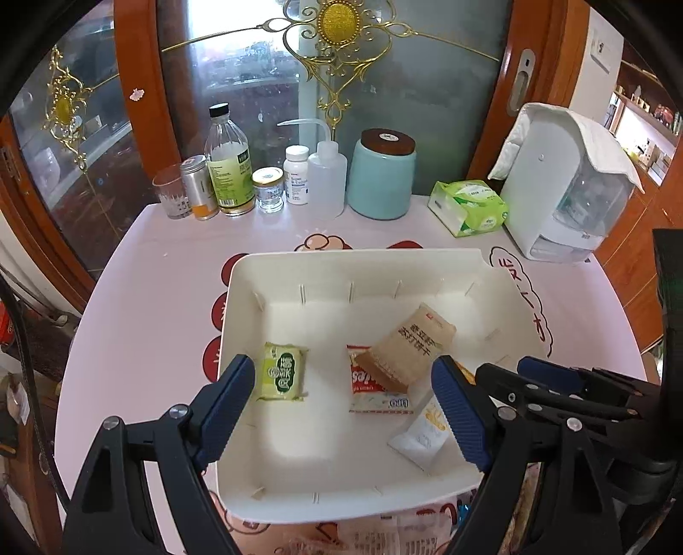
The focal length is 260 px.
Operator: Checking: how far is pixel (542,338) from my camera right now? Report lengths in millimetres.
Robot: 315 millimetres.
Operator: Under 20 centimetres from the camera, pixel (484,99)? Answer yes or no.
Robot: No.
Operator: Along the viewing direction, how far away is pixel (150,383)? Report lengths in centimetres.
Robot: 25.0 centimetres.
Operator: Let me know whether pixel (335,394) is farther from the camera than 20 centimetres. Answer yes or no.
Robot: Yes.
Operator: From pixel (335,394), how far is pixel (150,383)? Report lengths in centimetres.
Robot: 23.3 centimetres.
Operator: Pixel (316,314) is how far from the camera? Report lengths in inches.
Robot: 12.7 inches.
